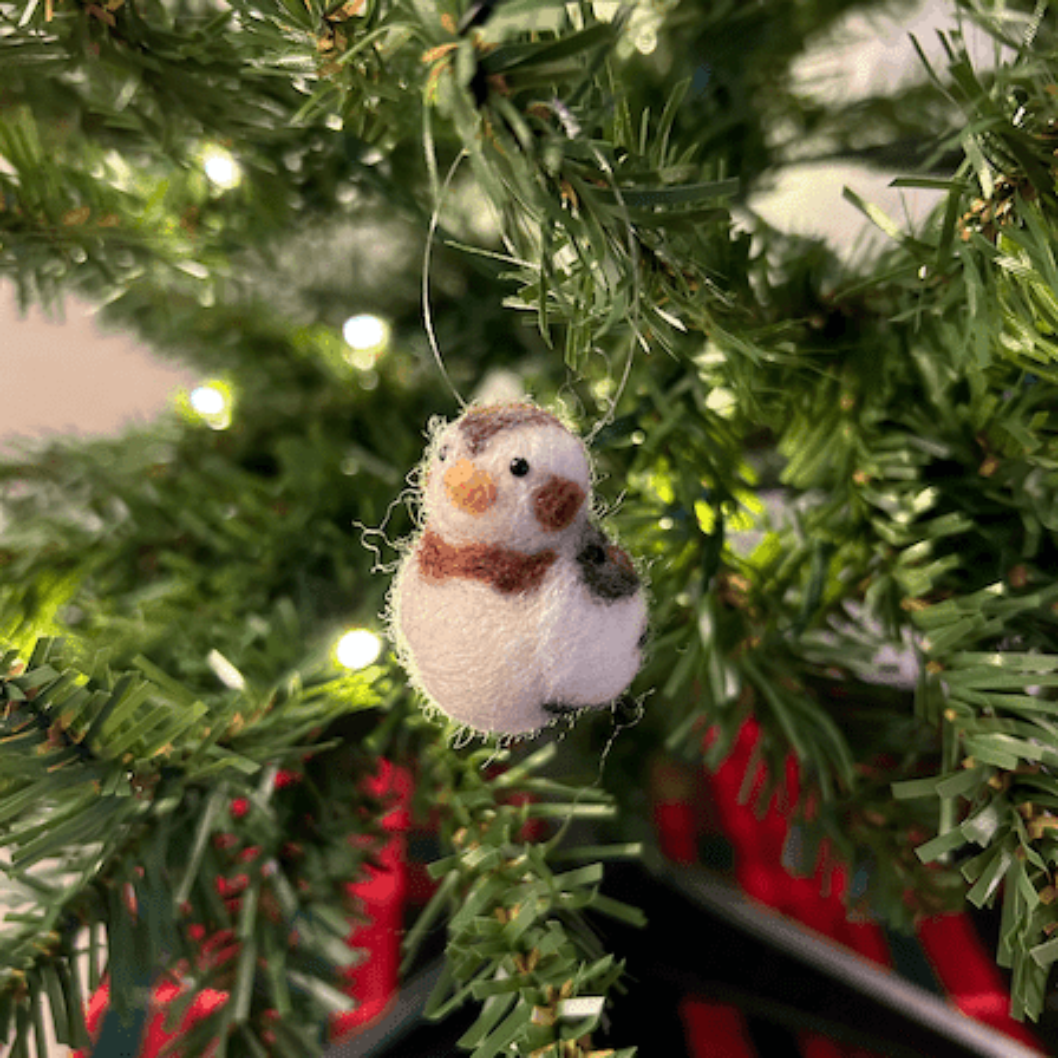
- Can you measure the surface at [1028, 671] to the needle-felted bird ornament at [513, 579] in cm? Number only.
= 8.0
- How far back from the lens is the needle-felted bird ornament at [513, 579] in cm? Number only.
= 15.6
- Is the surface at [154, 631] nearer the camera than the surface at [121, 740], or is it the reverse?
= surface at [121, 740]
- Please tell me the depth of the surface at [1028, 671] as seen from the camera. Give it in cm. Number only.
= 16.2
